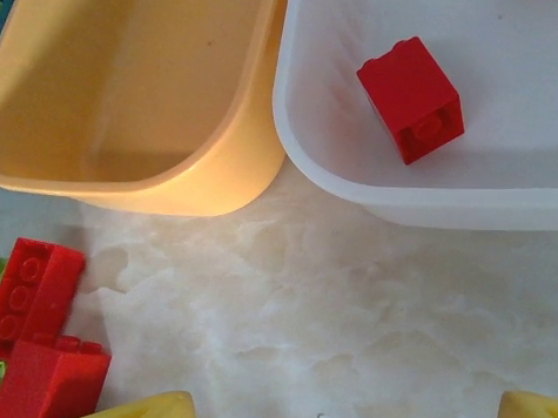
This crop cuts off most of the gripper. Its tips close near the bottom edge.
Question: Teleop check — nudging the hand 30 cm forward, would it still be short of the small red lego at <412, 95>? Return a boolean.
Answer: false

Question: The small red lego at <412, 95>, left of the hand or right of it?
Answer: right

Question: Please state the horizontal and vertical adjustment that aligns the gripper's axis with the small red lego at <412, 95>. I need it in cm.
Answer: right 2.9, up 4.3

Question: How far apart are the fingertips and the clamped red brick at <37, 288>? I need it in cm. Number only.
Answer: 22.4

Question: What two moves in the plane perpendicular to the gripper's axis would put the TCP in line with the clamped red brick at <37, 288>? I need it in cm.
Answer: left 16.4, down 5.7

